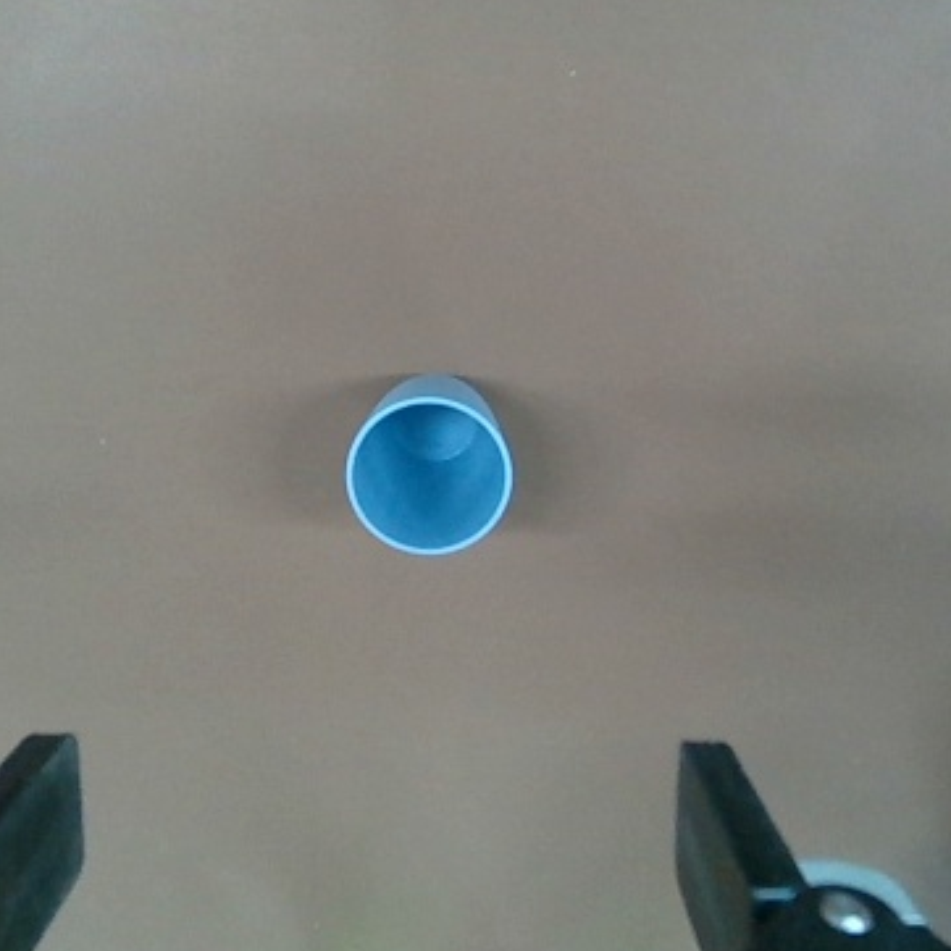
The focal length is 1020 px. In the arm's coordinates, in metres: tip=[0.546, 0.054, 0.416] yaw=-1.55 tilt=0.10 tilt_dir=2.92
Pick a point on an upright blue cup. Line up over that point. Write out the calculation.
Upright blue cup: pixel (426, 466)
Spot straight below the gripper: (447, 342)
Error right in the image ≈ -0.011 m
Error up in the image ≈ -0.069 m
Image right, in the arm's axes = (cos(yaw), sin(yaw)) = (cos(-1.55), sin(-1.55)) = (0.021, -1.000)
Image up, in the arm's axes = (-sin(yaw), cos(yaw)) = (1.000, 0.021)
Move = error right · image right + error up · image up = -0.011 · (0.021, -1.000) + (-0.069) · (1.000, 0.021) = (-0.069, 0.010) m
Goal = tip + move = (0.546, 0.054) + (-0.069, 0.010) = (0.477, 0.064) m
Distance to move = √((-0.069)² + 0.010²) = 0.070 m
Lined up to begin with (within 0.02 m)? 0.070 ≥ 0.02, so no
